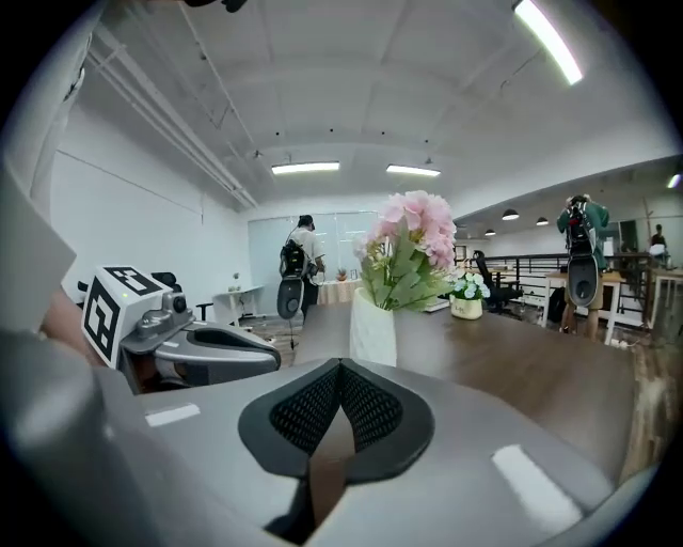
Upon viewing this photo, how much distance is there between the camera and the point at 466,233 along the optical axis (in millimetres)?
4609

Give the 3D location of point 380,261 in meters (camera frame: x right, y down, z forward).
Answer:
(0.046, -0.019, 0.189)

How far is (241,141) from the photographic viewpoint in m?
2.222

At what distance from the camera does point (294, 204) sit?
358.4 centimetres

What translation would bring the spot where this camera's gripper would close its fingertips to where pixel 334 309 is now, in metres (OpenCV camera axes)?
(-0.036, 0.135, 0.815)

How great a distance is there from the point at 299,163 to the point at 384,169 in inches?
92.97

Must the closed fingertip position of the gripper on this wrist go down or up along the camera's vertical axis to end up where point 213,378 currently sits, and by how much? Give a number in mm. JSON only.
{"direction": "down", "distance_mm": 24}

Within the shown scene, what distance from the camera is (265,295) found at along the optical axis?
3.537m

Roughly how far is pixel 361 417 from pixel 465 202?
482.0 cm

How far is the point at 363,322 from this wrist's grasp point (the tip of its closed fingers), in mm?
100

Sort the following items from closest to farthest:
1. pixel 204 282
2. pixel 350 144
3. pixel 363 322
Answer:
pixel 363 322 → pixel 204 282 → pixel 350 144

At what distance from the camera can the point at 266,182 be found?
351.0 cm

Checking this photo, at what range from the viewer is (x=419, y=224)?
16.4 centimetres

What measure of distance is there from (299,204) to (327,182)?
0.910 metres

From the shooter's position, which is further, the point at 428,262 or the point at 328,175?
the point at 328,175

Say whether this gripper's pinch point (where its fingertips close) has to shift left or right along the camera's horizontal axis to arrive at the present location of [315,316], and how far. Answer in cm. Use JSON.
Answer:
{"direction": "left", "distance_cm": 12.7}

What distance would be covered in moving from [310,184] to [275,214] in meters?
1.121

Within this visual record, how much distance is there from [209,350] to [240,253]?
405.7cm

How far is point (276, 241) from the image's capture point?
3.552m

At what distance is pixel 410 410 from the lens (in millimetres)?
46

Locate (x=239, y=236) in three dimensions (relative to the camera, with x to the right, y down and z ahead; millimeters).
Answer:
(-2446, -963, 3417)

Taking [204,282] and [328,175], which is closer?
[204,282]

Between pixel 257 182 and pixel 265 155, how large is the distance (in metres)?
0.933

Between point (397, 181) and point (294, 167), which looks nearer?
point (294, 167)

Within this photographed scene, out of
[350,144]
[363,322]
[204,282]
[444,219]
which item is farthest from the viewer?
[350,144]

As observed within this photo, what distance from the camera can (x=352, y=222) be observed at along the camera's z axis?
3.752 meters

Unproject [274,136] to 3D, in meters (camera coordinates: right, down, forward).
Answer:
(-1.296, -2.719, 2.392)
